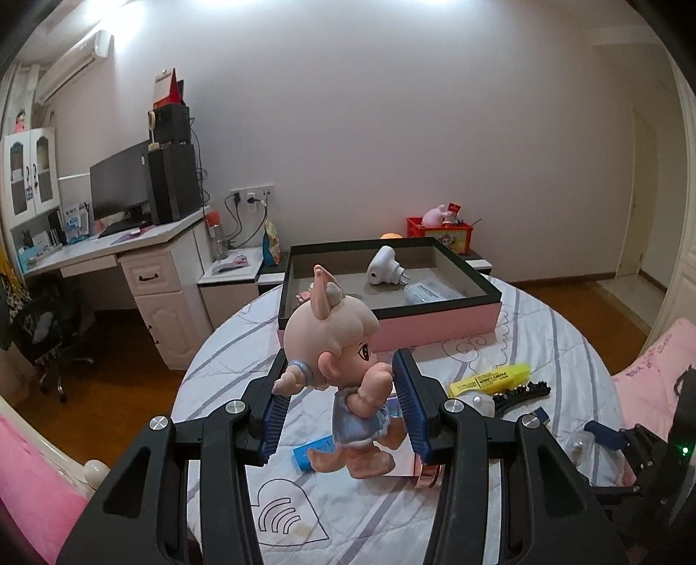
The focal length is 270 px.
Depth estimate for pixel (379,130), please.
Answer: 48.7 inches.
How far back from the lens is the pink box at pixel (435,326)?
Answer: 11.9 inches.
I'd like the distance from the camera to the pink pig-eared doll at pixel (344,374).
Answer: 3.5 inches.
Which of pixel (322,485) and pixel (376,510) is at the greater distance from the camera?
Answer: Pixel (322,485).
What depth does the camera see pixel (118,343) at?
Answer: 53.0 inches.
